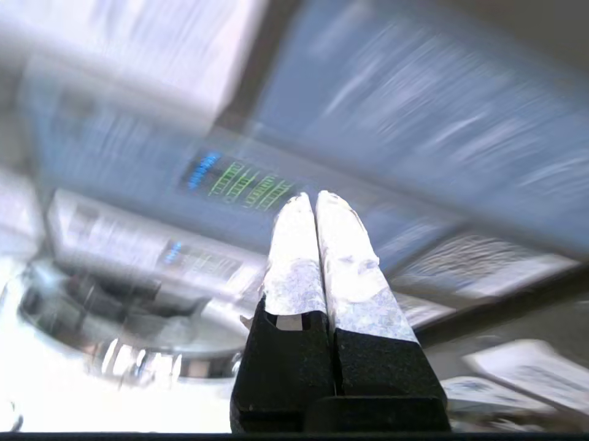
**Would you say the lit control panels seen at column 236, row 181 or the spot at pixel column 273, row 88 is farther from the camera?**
Farther: the lit control panels seen at column 236, row 181

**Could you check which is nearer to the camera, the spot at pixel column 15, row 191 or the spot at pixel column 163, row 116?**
The spot at pixel column 163, row 116.

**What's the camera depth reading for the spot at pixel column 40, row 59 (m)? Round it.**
Approximately 0.19m.

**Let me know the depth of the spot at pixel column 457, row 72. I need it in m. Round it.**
0.18m.

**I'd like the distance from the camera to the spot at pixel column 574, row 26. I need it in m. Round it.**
Roughly 0.16m.

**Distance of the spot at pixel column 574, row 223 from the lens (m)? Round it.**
0.27m.

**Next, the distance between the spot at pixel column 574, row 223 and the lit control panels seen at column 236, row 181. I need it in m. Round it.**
Just about 0.23m.

